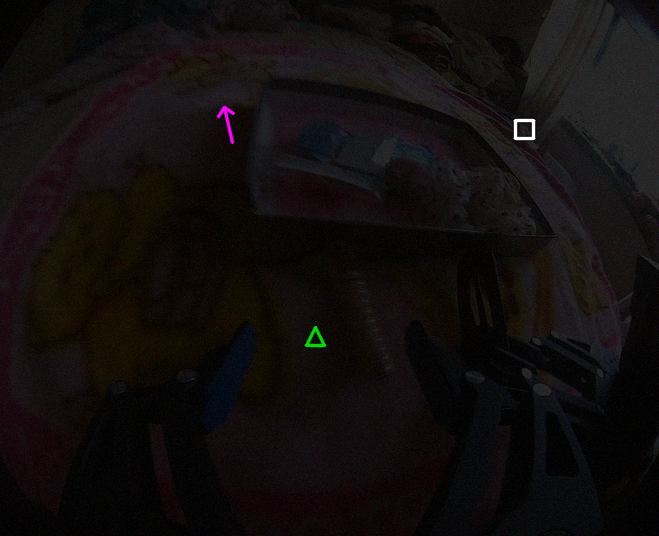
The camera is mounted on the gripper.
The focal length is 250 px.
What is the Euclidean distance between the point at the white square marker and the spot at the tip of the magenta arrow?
Around 162.3cm

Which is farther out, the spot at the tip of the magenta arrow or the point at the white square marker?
The point at the white square marker

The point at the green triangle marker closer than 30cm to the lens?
Yes

